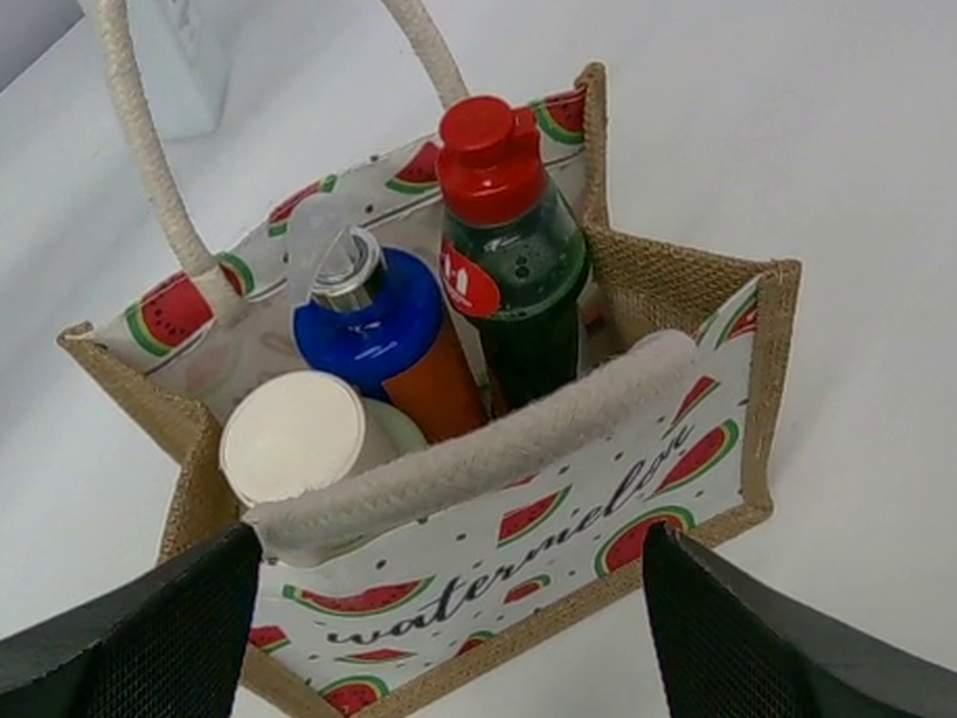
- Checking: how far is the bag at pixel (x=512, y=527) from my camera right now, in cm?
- Roughly 25.4 centimetres.
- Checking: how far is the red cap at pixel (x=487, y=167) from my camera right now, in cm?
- Roughly 22.5 centimetres.
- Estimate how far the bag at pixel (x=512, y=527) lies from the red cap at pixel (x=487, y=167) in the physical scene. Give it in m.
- Estimated: 0.107 metres.
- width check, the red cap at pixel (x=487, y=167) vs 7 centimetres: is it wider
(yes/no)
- No
